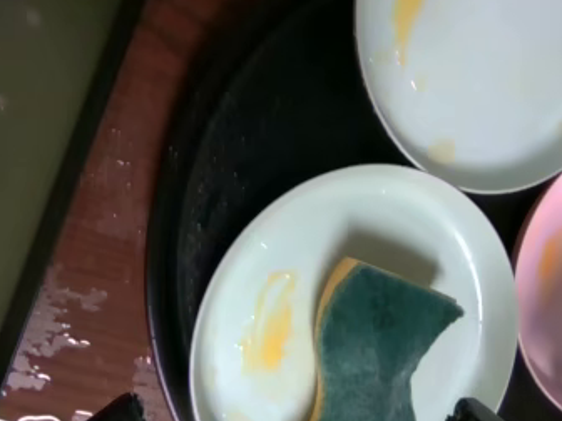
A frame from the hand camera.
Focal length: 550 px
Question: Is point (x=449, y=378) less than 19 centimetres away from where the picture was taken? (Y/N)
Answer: N

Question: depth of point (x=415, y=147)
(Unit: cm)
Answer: 28.0 centimetres

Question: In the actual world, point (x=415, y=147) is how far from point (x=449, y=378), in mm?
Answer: 134 millimetres

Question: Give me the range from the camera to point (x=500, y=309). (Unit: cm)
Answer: 30.2 centimetres

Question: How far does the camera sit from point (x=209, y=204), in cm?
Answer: 25.5 centimetres

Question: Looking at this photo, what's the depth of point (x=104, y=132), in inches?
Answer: 9.4 inches

